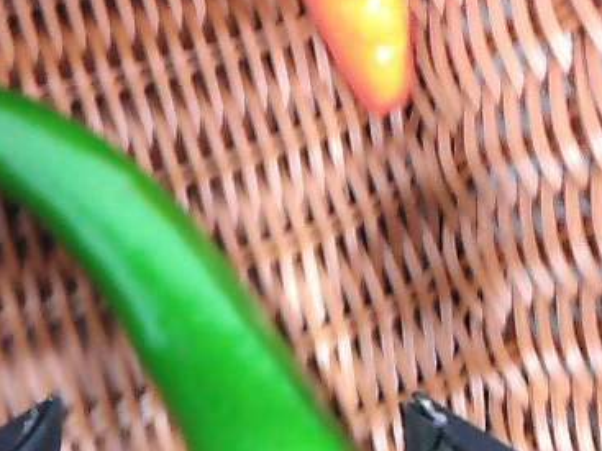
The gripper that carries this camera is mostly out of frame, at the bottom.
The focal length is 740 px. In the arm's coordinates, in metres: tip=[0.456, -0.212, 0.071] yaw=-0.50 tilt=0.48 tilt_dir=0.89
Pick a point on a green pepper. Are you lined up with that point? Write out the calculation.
Green pepper: pixel (192, 320)
Going straight down, the gripper lands at: (236, 442)
Gap right in the picture ≈ -0.008 m
Gap up in the picture ≈ 0.022 m
Picture right, in the arm's axes = (cos(yaw), sin(yaw)) = (cos(-0.50), sin(-0.50)) = (0.878, -0.479)
Picture up, in the arm's axes = (-sin(yaw), cos(yaw)) = (0.479, 0.878)
Move = gap right · picture right + gap up · picture up = -0.008 · (0.878, -0.479) + 0.022 · (0.479, 0.878) = (0.004, 0.023) m
New position = tip + move = (0.456, -0.212) + (0.004, 0.023) = (0.460, -0.189) m
Distance to move = √(0.004² + 0.023²) = 0.023 m
Lined up (within 0.02 m)? 0.023 ≥ 0.02, so no
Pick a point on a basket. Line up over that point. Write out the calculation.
Basket: pixel (551, 204)
Going straight down, the gripper lands at: (236, 442)
Gap right in the picture ≈ 0.063 m
Gap up in the picture ≈ 0.045 m
Picture right, in the arm's axes = (cos(yaw), sin(yaw)) = (cos(-0.50), sin(-0.50)) = (0.878, -0.479)
Picture up, in the arm's axes = (-sin(yaw), cos(yaw)) = (0.479, 0.878)
Move = gap right · picture right + gap up · picture up = 0.063 · (0.878, -0.479) + 0.045 · (0.479, 0.878) = (0.077, 0.009) m
New position = tip + move = (0.456, -0.212) + (0.077, 0.009) = (0.533, -0.203) m
Distance to move = √(0.077² + 0.009²) = 0.078 m
Lined up before the move (within 0.02 m)? 0.078 ≥ 0.02, so no
